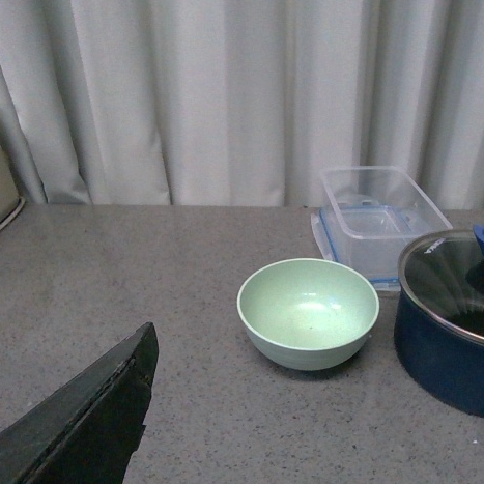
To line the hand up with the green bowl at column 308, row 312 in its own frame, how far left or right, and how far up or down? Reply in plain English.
Move the gripper 15 mm right and 227 mm down.
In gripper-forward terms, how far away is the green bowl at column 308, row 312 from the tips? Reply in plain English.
279 mm from the fingertips.
